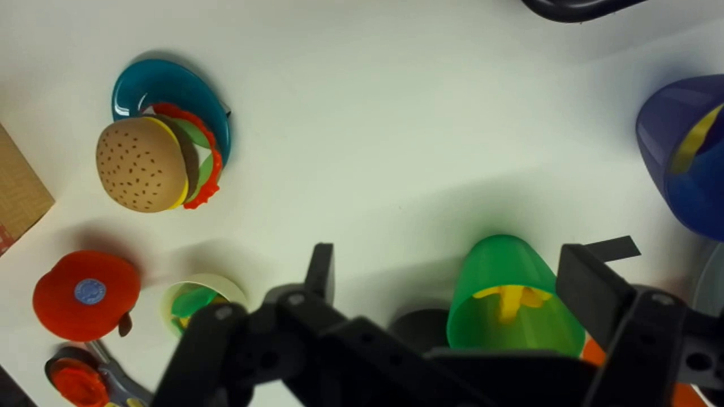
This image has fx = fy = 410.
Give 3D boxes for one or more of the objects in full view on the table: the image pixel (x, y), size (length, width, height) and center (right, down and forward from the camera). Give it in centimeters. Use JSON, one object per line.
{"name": "small white cup", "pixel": [223, 286], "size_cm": [7.5, 4.9, 3.6], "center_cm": [-14.3, 8.1, 37.2]}

